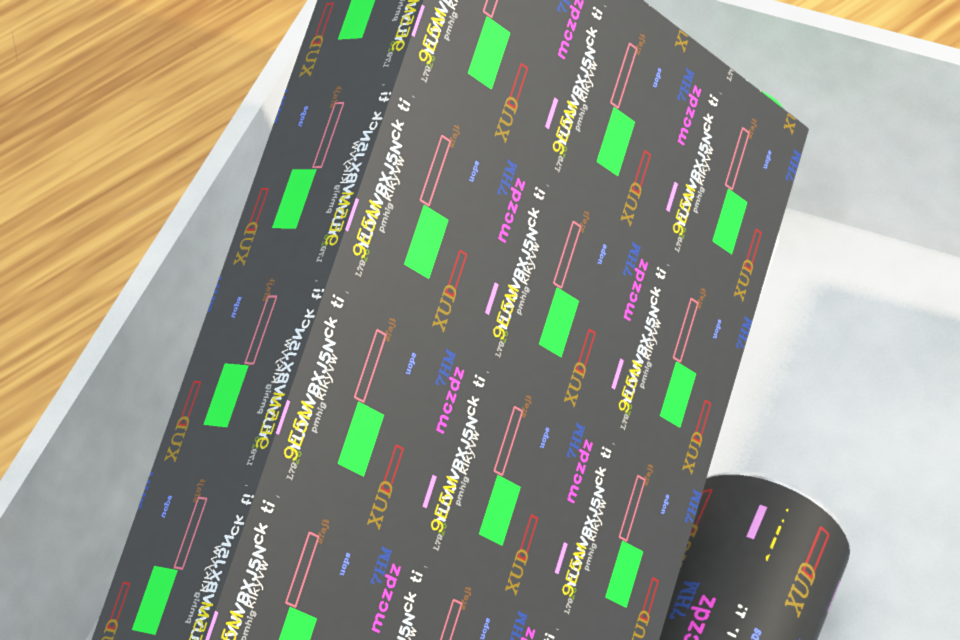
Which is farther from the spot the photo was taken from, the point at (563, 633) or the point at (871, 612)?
point at (871, 612)

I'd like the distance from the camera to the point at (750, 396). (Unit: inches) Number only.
40.1

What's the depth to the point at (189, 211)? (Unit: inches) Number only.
37.1

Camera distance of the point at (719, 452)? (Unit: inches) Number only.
39.5

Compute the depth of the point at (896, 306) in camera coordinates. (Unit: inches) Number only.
41.1

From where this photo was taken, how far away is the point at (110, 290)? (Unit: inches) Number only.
42.4

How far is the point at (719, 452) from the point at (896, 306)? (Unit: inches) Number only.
4.2

